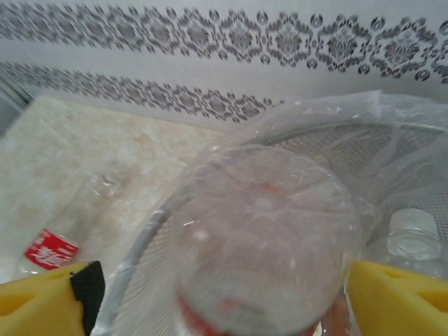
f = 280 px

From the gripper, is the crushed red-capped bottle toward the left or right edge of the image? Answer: Left
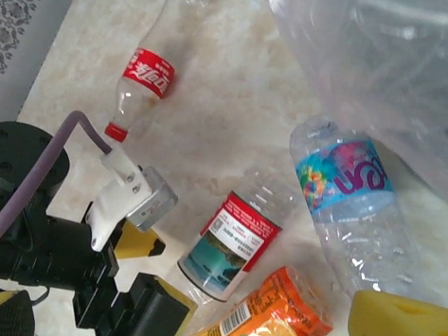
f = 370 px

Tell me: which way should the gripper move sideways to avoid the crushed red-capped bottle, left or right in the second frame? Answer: Right
